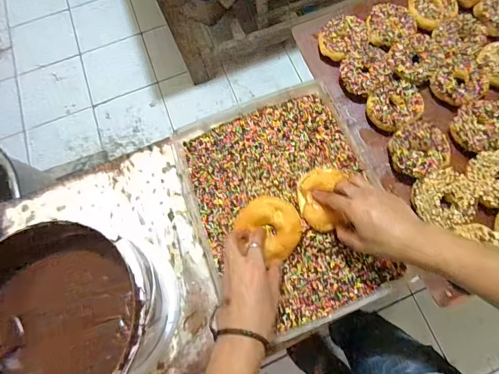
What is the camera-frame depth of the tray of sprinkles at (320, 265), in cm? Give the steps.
Opposite edges: (238, 105), (327, 324)
True size across the line of sight ≈ 38.2 cm
Size in pixels = √((327 − 238)² + (324 − 105)²) = 236 px
Focal length ≈ 360 px
Distance = focal length × true size / size in pixels = 360 × 38.2 / 236 = 58.3 cm
